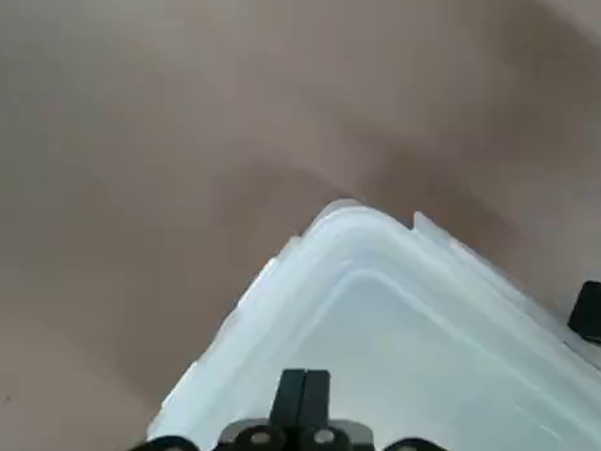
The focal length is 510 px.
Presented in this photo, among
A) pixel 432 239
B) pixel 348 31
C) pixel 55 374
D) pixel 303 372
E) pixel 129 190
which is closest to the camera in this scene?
pixel 303 372

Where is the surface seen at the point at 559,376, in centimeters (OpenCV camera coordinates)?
(8.9, 5.2, 16.7)

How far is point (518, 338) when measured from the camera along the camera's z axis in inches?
6.57

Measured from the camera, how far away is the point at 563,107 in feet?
0.885

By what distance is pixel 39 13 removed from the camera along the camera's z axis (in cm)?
27.6

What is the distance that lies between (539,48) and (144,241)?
0.243 m

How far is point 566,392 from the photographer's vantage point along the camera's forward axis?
162mm

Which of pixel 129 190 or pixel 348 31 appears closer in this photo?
pixel 348 31

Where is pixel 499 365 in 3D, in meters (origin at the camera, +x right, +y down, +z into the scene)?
(0.063, 0.045, 0.156)

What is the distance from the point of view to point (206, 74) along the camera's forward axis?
0.908 feet

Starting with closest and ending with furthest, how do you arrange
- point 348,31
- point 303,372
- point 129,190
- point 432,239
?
point 303,372 → point 432,239 → point 348,31 → point 129,190

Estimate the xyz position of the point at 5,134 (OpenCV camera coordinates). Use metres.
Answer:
(-0.161, -0.050, 0.287)

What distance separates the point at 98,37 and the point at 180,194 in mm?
93

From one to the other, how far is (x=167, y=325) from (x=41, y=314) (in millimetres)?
74

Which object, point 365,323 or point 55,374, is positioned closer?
point 365,323

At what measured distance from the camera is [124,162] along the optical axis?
28.7cm

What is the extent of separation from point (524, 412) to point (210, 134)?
8.11 inches

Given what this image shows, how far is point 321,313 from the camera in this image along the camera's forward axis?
156 mm

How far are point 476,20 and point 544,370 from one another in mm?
189

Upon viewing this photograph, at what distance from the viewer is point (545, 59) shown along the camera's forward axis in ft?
0.873

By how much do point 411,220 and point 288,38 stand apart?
120mm

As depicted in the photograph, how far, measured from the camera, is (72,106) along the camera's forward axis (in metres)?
0.283
